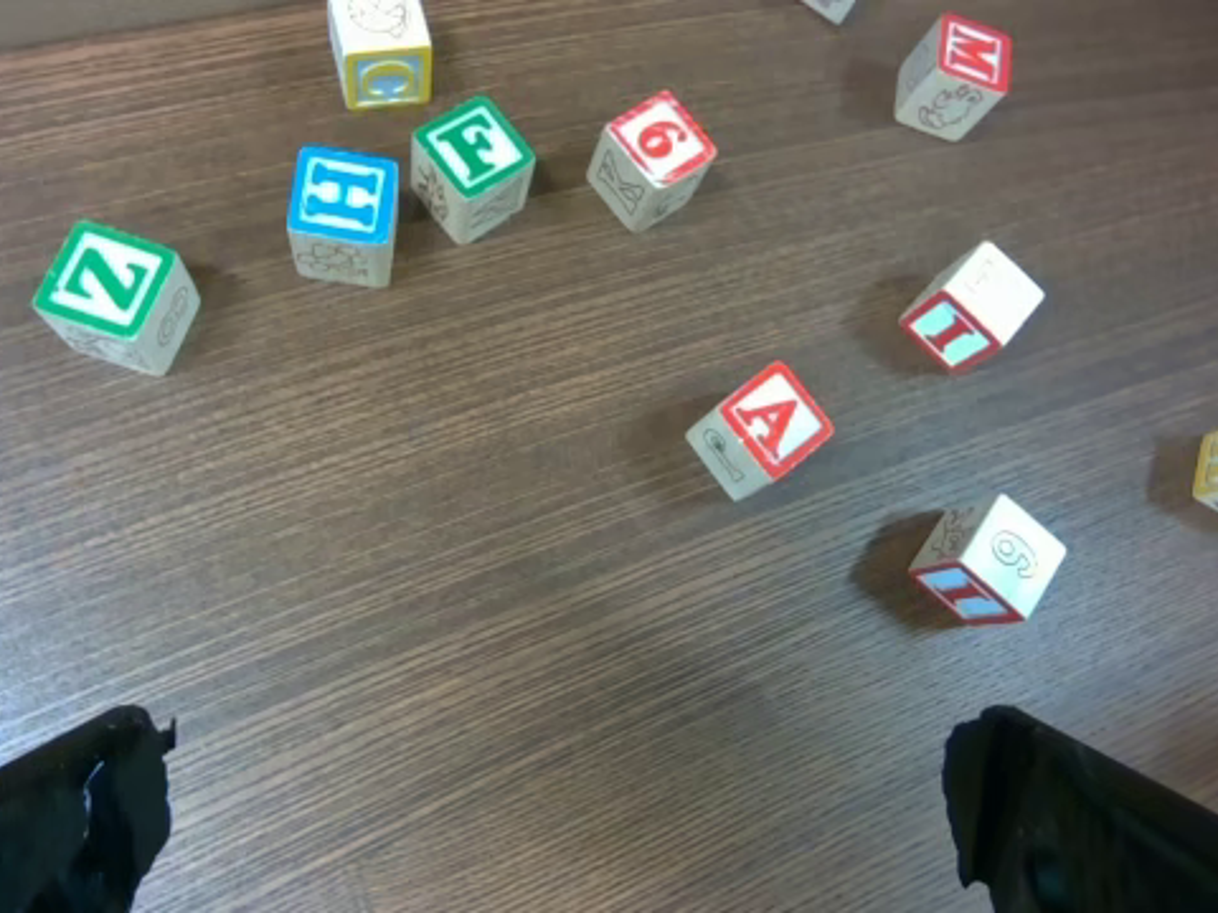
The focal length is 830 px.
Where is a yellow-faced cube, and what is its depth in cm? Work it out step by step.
Location: (394, 62)
Endpoints: (337, 56), (430, 46)
Span in the image = √((430 - 337)² + (56 - 46)²) = 94 px
Physical span ≈ 3.0 cm
Distance = focal length × physical span / span in the image = 830 × 3.0 / 94 = 26.5 cm
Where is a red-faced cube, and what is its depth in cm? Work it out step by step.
Location: (653, 153)
Endpoints: (603, 199), (693, 125)
Span in the image = √((693 - 603)² + (199 - 125)²) = 117 px
Physical span ≈ 3.9 cm
Distance = focal length × physical span / span in the image = 830 × 3.9 / 117 = 27.7 cm
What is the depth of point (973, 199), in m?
0.334
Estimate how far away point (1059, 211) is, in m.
0.342
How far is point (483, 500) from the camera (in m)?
0.262
